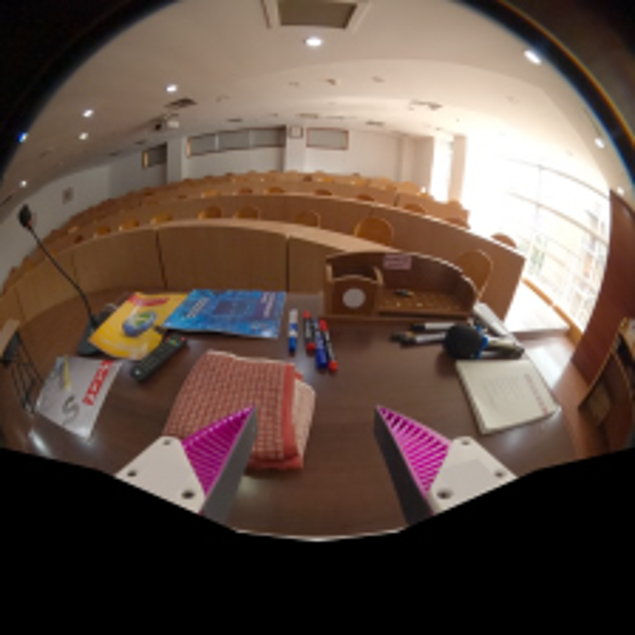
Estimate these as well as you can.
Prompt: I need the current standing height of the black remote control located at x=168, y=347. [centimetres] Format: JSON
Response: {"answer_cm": 2.5}

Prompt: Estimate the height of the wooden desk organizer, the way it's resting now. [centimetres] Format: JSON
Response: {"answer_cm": 11.9}

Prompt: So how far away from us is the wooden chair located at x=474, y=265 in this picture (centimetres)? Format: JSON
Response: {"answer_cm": 172.8}

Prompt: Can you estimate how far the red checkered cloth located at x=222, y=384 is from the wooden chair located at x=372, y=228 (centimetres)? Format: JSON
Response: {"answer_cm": 239.1}

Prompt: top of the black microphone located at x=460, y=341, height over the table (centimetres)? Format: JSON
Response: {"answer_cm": 5.9}

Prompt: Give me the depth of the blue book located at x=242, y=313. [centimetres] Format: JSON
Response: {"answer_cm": 57.5}

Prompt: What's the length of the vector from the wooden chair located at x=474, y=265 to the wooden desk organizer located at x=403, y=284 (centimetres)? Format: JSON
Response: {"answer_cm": 155.9}

